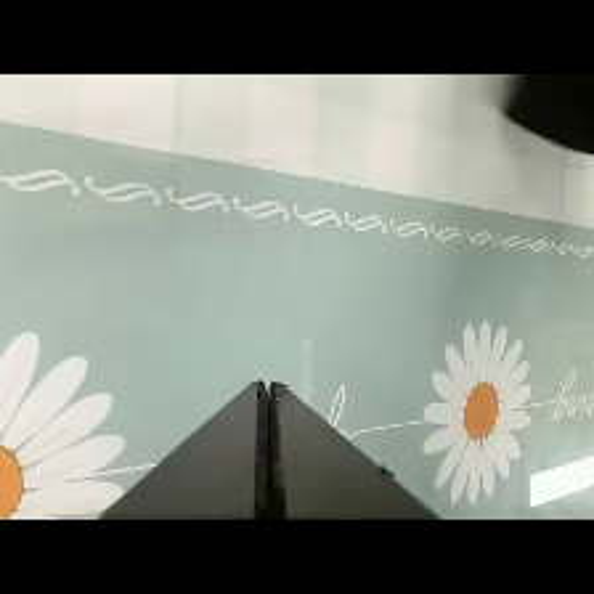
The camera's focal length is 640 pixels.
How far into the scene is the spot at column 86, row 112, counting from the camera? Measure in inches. 9.6
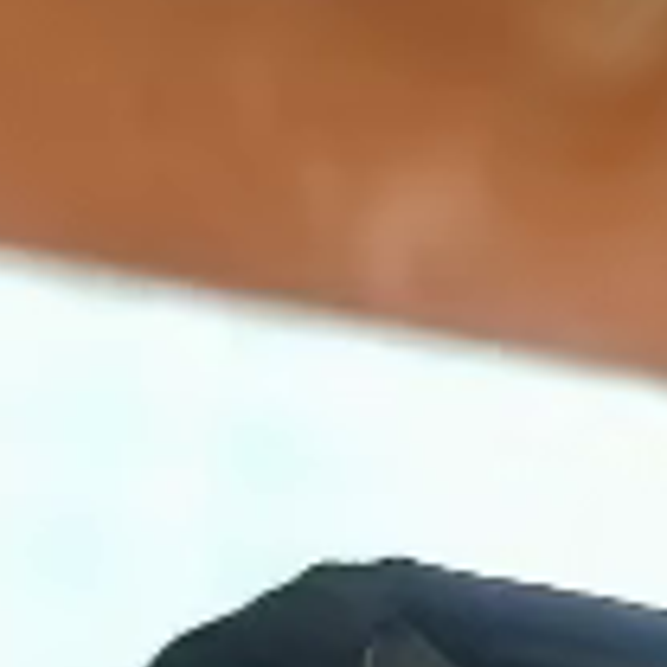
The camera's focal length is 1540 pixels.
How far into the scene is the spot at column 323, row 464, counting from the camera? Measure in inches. 26.4
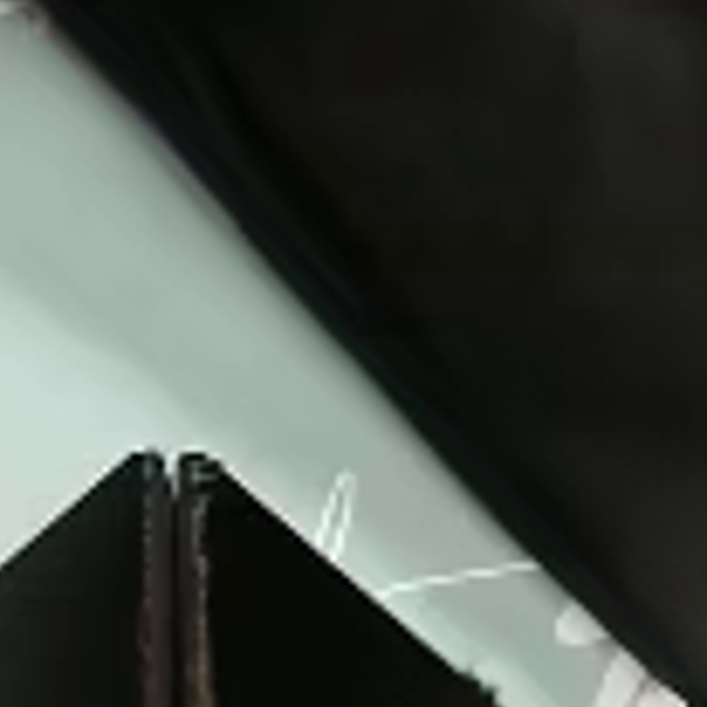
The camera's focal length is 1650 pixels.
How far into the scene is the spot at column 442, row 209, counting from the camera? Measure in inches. 13.8
